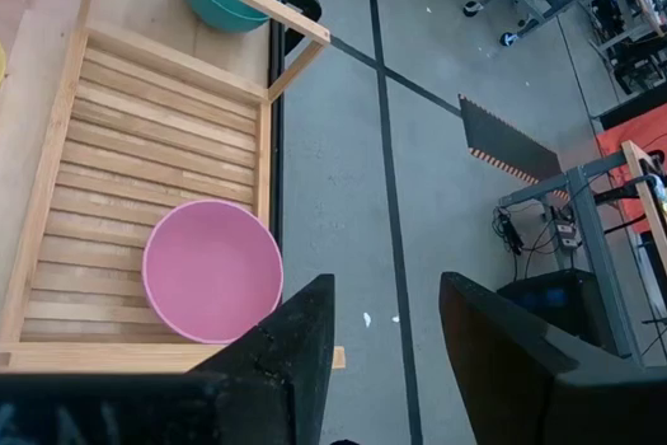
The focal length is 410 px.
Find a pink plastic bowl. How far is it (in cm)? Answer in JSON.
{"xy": [212, 260], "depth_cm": 47.5}
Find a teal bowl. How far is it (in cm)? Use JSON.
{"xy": [221, 10], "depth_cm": 55.4}
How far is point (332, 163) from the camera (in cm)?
192.2
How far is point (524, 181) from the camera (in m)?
3.150
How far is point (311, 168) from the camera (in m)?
1.833
